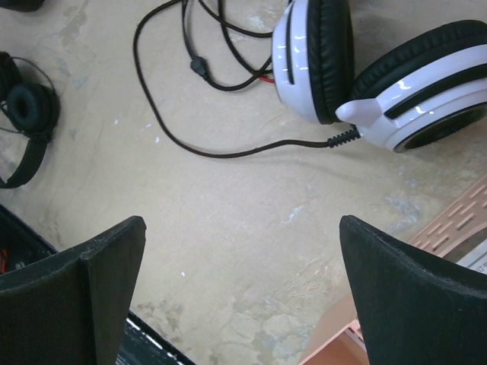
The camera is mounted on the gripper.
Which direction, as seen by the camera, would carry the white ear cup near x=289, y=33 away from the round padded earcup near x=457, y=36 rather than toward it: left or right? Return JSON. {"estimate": "left"}
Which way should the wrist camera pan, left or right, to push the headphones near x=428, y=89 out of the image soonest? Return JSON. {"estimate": "left"}
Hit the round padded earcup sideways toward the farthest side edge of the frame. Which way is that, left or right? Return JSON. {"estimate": "left"}
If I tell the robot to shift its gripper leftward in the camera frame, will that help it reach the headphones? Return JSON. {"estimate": "no"}
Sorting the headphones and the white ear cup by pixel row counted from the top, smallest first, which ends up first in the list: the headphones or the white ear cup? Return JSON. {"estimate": "the white ear cup"}
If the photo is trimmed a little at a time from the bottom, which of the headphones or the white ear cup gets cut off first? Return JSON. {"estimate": "the headphones"}
